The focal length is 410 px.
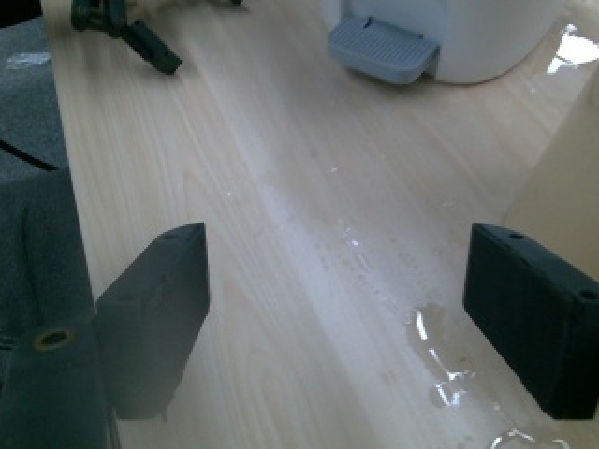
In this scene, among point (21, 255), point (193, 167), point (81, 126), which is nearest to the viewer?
point (193, 167)

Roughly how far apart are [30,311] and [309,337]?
235mm

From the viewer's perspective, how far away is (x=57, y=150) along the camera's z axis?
1213 millimetres

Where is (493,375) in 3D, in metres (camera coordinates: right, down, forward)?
(0.091, 0.070, 0.188)

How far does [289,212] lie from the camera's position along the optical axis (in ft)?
0.795

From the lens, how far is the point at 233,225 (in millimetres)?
241

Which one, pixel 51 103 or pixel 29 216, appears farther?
pixel 51 103

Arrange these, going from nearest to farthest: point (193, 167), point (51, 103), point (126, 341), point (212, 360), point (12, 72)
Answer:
point (126, 341) → point (212, 360) → point (193, 167) → point (51, 103) → point (12, 72)

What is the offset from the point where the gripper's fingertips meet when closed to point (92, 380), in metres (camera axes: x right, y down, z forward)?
(-0.038, 0.013, -0.057)

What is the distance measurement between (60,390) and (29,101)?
1598mm

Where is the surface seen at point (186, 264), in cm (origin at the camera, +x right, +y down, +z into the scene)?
(-2.4, 0.9, 8.6)

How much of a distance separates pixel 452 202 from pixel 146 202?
185mm

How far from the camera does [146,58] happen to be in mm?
295

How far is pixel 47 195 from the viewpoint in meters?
0.337

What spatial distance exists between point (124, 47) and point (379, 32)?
20.8cm

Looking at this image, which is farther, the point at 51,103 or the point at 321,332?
the point at 51,103

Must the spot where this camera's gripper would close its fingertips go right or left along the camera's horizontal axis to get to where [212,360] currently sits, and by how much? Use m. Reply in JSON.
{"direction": "left", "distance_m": 0.053}

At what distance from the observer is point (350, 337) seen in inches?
7.98

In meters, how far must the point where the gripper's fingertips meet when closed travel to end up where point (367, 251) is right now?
0.116

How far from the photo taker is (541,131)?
10.03 inches

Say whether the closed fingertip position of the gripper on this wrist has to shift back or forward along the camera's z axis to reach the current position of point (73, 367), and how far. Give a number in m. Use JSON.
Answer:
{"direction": "back", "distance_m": 0.055}

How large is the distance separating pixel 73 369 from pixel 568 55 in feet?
1.146

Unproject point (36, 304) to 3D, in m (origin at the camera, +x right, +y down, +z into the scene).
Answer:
(-0.203, 0.062, 0.312)

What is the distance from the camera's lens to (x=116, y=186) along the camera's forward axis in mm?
263

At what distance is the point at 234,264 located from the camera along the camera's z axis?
0.228 metres

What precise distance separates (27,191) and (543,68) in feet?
1.352

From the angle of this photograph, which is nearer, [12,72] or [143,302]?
[143,302]
